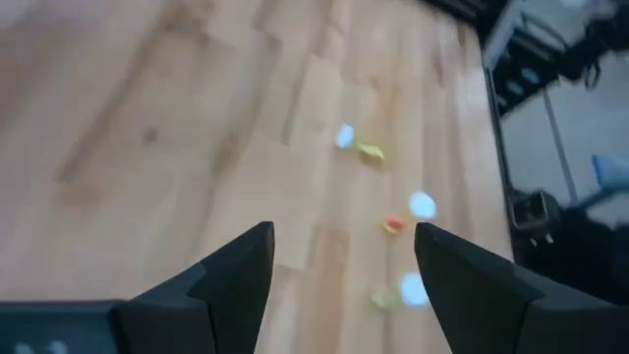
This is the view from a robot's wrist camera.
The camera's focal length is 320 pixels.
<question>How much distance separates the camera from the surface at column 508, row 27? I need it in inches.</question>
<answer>roughly 22.7 inches</answer>
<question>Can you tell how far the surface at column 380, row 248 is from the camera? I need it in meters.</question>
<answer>roughly 0.331 meters</answer>
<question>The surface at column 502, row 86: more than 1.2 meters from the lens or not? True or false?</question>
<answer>false</answer>
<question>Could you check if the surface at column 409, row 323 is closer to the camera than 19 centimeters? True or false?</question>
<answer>false</answer>
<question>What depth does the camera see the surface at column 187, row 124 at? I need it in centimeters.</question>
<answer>roughly 30.9 centimeters</answer>
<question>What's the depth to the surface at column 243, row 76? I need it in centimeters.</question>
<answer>roughly 36.3 centimeters</answer>
